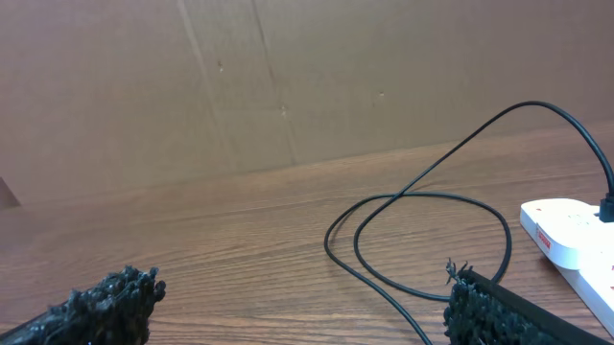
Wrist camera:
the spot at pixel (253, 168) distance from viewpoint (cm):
68.2
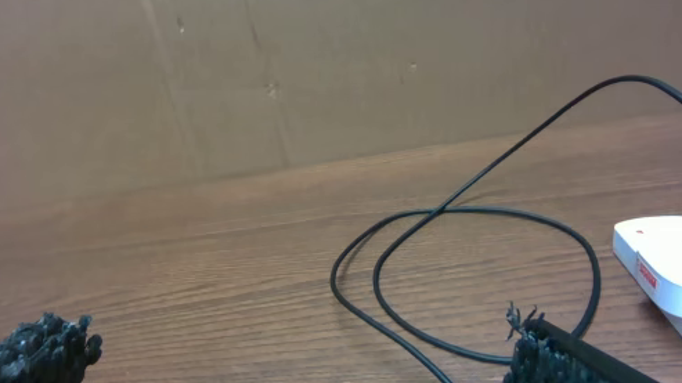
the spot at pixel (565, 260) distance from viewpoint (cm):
38.0
